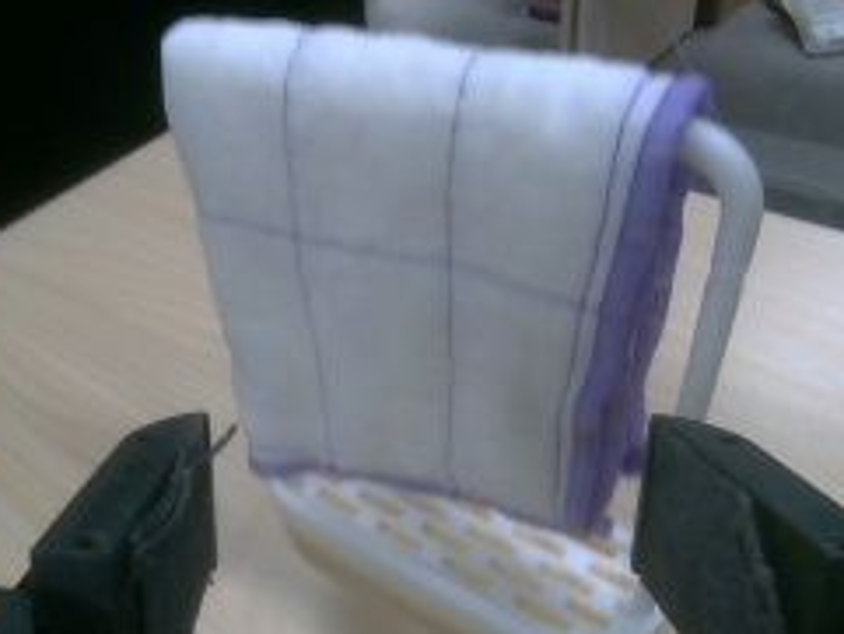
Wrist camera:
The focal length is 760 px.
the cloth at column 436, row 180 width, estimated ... 13 centimeters
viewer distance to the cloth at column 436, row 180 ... 17 centimeters
